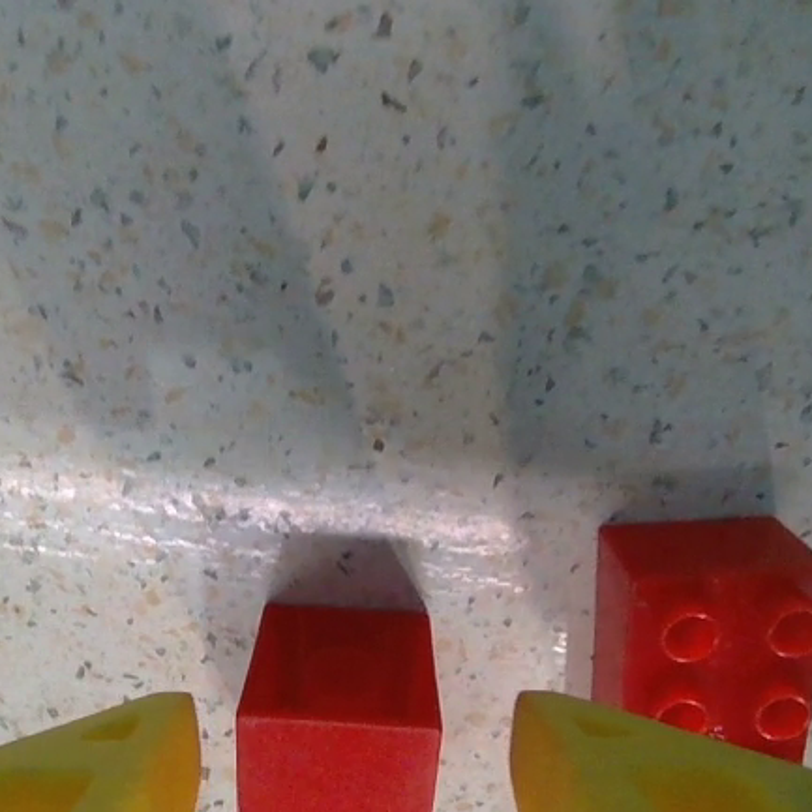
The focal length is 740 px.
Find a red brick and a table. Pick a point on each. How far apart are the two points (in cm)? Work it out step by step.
Red brick: pixel (338, 741), depth ≈ 11.3 cm
Table: pixel (25, 282), depth ≈ 12.1 cm
Gap in the image plane ≈ 8.9 cm
Depth gap = 12.1 - 11.3 = 0.8 cm
Distance = sqrt(gap in the image plane^2 + depth gap^2) = sqrt(8.9^2 + 0.8^2) = 8.9 cm
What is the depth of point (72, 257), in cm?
11.9
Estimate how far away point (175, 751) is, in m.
0.08
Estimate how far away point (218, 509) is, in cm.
13.4
